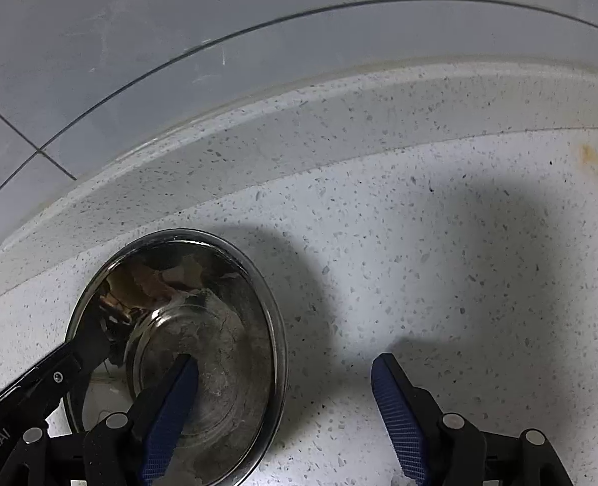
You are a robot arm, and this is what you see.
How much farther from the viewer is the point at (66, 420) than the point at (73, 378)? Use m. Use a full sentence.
In this image, the point at (66, 420) is behind the point at (73, 378) by roughly 0.044 m.
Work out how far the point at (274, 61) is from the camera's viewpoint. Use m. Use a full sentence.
Along the camera's viewing axis, the point at (274, 61) is 0.131 m out.
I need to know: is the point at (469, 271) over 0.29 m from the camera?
no
